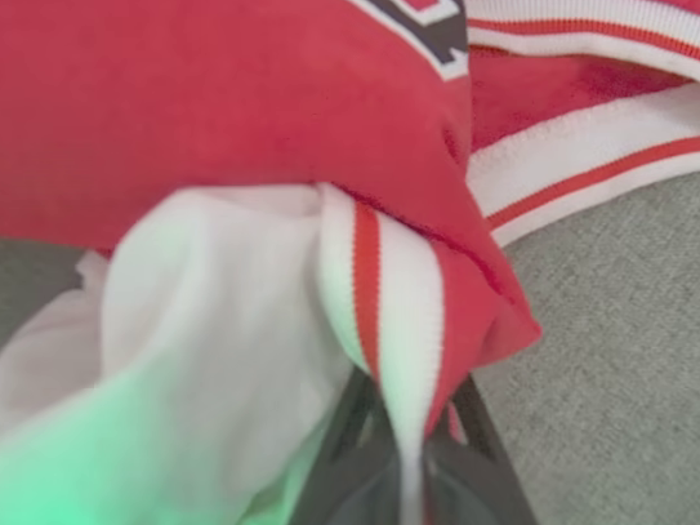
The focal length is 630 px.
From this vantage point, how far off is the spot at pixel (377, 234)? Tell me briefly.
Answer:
9.3 centimetres.
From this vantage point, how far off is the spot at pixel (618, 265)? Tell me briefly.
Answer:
14.0 centimetres.
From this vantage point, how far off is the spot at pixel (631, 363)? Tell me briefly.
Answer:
13.6 centimetres.
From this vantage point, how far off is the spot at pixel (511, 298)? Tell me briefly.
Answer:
10.6 centimetres.
